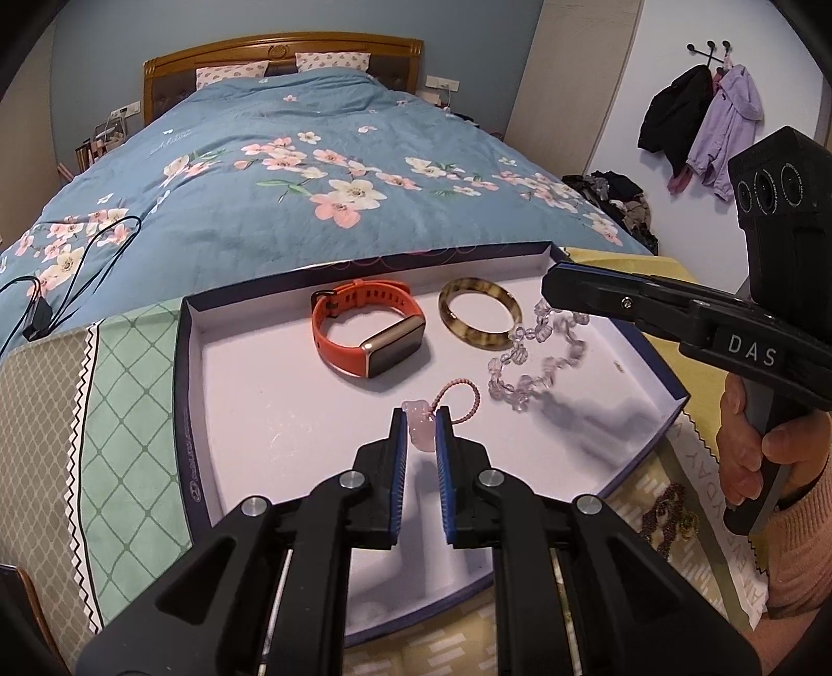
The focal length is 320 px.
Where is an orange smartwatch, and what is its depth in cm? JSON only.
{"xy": [382, 350], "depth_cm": 16.4}
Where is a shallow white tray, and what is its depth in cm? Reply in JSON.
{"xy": [275, 418], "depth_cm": 14.9}
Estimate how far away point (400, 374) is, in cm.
18.2
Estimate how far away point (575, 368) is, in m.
0.21
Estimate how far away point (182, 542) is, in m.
0.09
